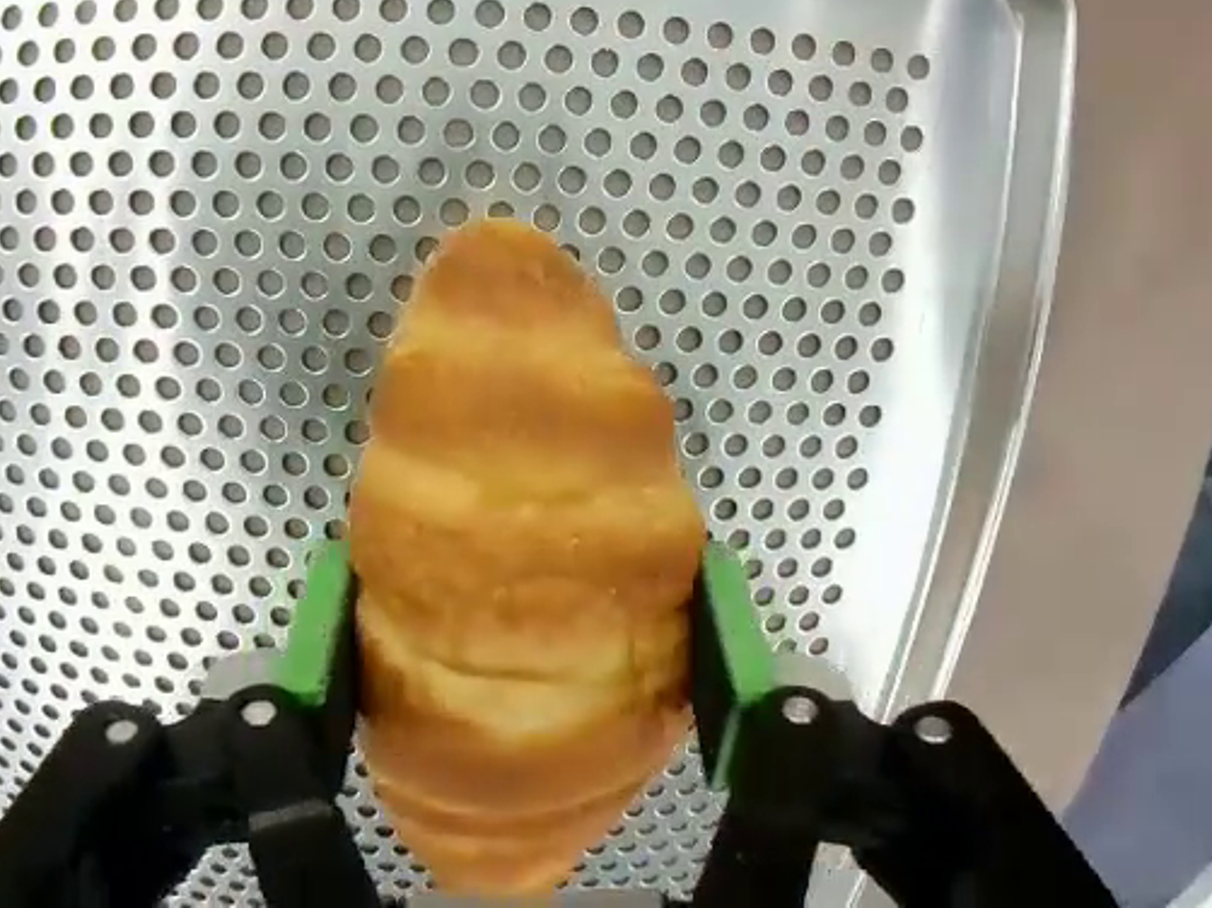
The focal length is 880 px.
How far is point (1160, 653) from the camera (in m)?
0.782
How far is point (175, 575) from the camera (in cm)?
16.8
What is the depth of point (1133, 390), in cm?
17.3
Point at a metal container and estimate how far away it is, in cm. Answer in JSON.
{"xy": [119, 136], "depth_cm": 14.4}
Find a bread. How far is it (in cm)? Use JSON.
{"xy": [522, 515], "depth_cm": 11.9}
